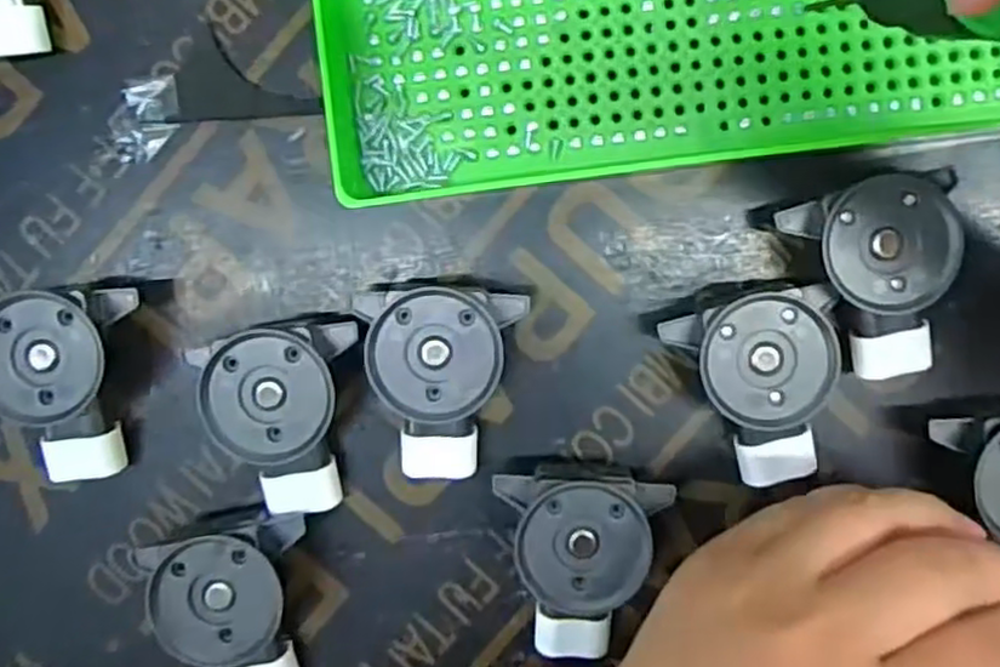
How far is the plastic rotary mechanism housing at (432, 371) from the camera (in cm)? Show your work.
Edge pixels: (442, 285), (443, 481)
Actual size ≈ 6.6 cm
Size in the image = sqrt((443 - 442)^2 + (481 - 285)^2) = 196 px
Focal length ≈ 800 px
Distance = focal length * actual size / size in the image = 800 * 6.6 / 196 = 26.9 cm
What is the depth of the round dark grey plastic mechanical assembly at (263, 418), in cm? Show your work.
Edge pixels: (275, 325), (275, 514)
Actual size ≈ 6.3 cm
Size in the image = 514 - 325 = 189 px
Distance = focal length * actual size / size in the image = 800 * 6.3 / 189 = 26.7 cm
